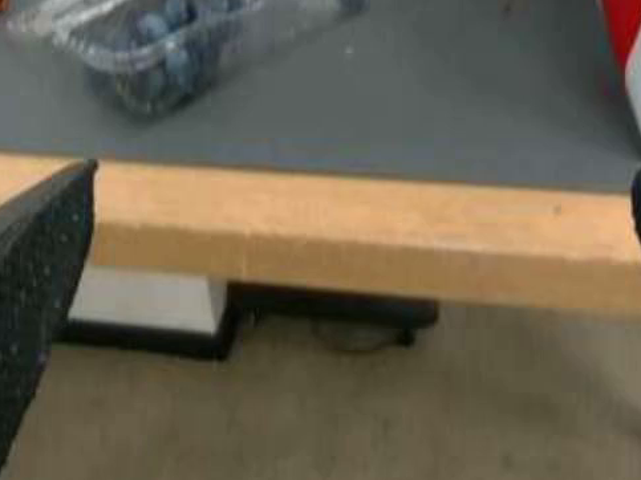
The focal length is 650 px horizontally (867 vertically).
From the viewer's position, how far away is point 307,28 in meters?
0.41

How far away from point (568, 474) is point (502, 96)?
89.6 centimetres

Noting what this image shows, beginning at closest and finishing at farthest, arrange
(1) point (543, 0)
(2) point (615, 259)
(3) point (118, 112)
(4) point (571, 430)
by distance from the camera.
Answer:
(2) point (615, 259)
(3) point (118, 112)
(1) point (543, 0)
(4) point (571, 430)

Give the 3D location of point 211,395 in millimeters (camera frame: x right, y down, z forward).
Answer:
(-211, 223, 1268)

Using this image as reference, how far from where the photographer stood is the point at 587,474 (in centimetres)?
110.7

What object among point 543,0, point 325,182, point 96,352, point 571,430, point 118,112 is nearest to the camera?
point 325,182

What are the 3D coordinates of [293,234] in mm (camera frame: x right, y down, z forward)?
(-12, -2, 280)

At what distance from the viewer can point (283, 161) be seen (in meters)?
0.32

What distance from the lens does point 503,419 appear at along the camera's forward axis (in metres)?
1.18

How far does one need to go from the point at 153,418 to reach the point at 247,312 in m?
0.25

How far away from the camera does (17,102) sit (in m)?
0.38

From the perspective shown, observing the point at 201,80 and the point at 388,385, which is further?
the point at 388,385

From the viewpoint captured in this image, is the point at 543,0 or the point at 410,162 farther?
the point at 543,0

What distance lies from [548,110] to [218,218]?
0.17 m

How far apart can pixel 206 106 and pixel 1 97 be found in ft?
0.45

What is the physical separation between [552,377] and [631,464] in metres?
0.17

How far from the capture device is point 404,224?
0.28 metres

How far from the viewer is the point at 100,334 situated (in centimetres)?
135.6

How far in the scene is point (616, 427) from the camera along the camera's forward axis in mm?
1157

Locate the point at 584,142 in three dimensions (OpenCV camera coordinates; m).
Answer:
(0.126, -0.035, 0.307)

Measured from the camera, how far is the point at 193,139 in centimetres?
33.9

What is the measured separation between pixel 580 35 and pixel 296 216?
0.21 metres
